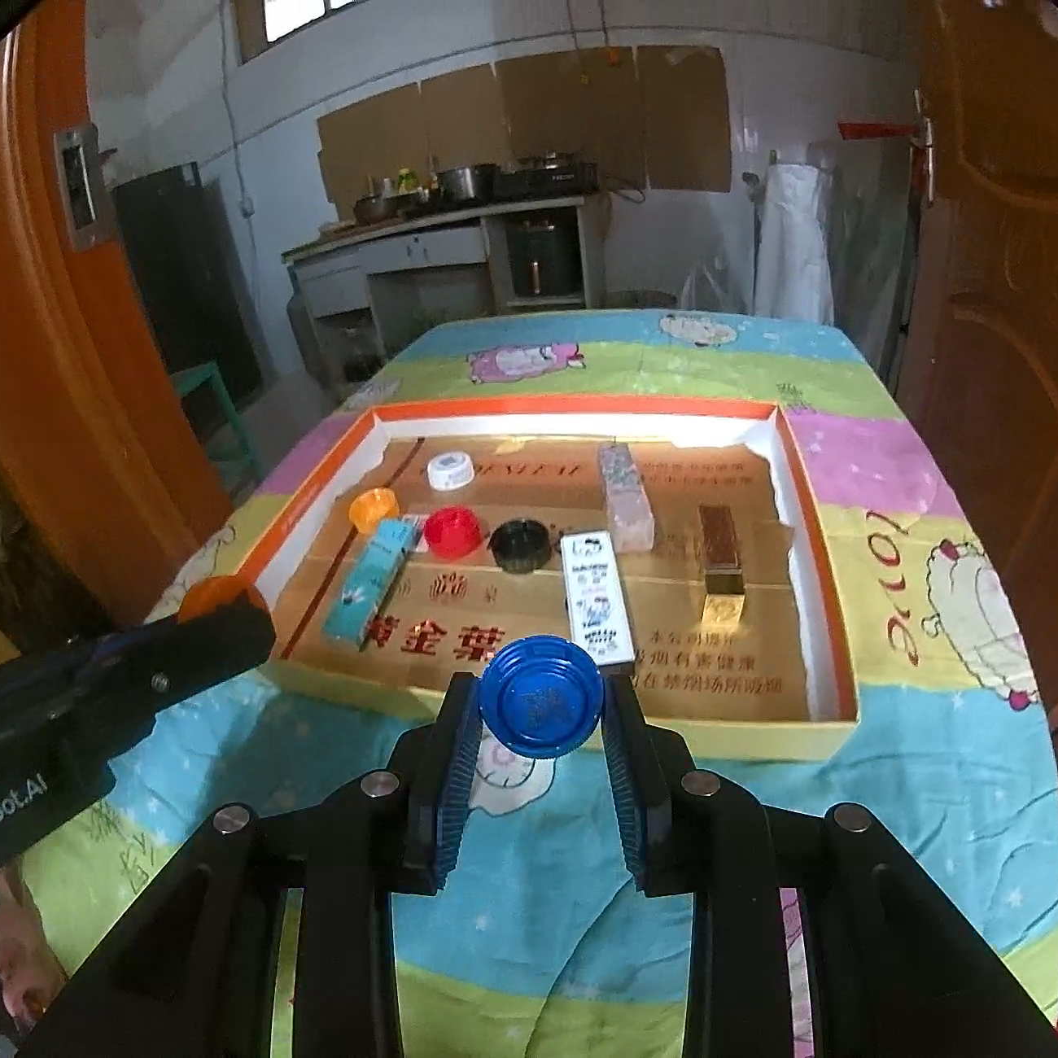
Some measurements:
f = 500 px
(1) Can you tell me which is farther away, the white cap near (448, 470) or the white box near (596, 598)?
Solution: Probably the white cap.
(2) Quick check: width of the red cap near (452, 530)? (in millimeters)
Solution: About 32 mm across.
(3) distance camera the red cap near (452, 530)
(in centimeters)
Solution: 26.8 cm, roughly.
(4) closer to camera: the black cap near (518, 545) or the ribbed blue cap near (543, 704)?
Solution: The ribbed blue cap is the nearer one.
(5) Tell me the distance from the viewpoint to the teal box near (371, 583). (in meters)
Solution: Roughly 0.249 m from the viewpoint.
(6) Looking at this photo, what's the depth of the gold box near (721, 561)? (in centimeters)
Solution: The depth is 22.1 cm.
